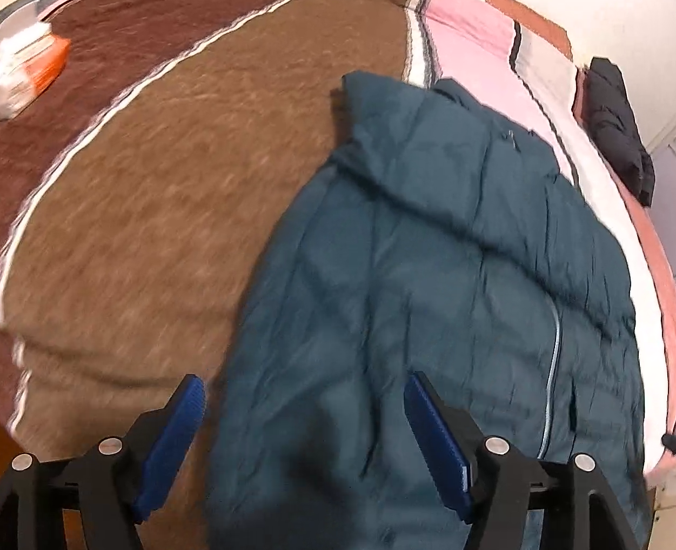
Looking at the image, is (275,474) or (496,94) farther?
(496,94)

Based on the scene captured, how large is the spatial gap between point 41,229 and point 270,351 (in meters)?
0.195

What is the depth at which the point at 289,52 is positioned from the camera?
0.358m

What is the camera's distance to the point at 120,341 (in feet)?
0.547

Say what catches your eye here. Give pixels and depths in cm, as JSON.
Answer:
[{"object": "bed", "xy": [155, 223], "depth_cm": 20.2}]

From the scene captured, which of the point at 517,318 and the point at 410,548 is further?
the point at 517,318

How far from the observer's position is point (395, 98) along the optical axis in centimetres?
27.5

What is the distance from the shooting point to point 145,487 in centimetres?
5.3

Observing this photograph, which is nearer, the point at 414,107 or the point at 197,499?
the point at 197,499

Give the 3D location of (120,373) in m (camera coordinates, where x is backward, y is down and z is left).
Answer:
(-0.163, 0.058, 0.130)

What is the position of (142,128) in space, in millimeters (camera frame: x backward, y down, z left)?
(-231, -129, 163)

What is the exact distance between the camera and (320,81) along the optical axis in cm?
33.6

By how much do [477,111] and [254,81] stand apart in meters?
0.278

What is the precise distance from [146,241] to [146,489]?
18.0 cm

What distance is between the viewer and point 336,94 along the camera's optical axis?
33.2 cm

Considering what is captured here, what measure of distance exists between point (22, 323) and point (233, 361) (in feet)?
0.524

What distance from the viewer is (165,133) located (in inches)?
9.29

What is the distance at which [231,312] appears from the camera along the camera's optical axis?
19.5cm
